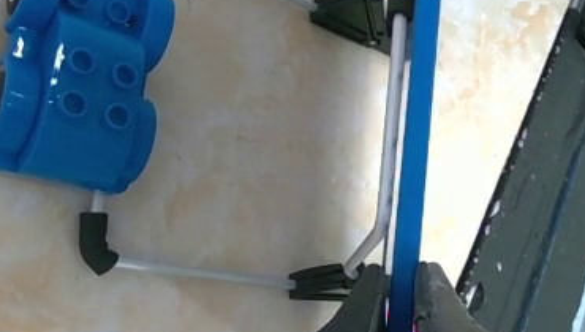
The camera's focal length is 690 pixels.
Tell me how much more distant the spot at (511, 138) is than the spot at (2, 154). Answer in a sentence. It's 215 millimetres deeper.
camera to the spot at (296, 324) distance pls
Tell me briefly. Around 344 millimetres.
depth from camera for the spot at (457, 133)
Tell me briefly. Roughly 436 millimetres from the viewpoint.
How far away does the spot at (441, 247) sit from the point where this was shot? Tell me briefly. Close to 414 millimetres.
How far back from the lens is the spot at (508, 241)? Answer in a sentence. The depth is 451 millimetres.
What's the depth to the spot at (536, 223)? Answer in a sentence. It's 471 millimetres away.
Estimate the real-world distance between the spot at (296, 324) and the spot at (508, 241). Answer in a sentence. My estimate is 183 millimetres.
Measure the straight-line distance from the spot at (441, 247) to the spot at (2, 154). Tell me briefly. About 255 millimetres, straight-line.
